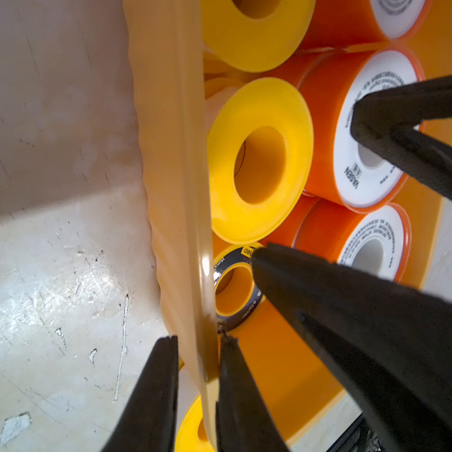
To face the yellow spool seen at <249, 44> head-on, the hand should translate 0.7 inches right and 3.2 inches up.
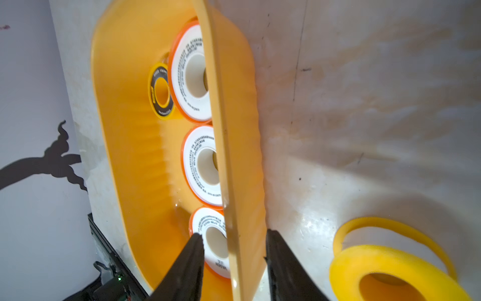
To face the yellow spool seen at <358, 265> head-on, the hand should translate 2.7 inches right and 0.3 inches down.
